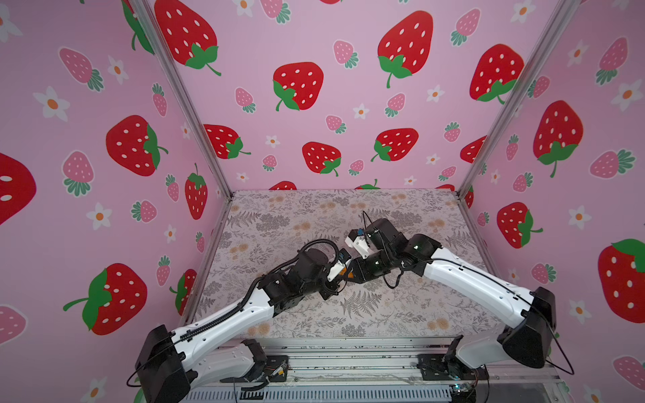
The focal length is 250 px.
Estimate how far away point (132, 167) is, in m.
0.683
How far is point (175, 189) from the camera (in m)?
0.860
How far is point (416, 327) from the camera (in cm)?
83.4
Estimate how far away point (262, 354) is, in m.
0.673
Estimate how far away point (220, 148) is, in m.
1.068
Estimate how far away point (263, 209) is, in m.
1.177
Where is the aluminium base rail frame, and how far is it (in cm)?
(384, 371), 75.5 cm
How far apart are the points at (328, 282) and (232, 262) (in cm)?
51.1
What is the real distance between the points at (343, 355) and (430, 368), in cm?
26.6
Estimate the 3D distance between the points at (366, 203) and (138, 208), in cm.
88.0
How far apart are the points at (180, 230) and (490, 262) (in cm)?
123.3
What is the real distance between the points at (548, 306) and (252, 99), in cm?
102.2
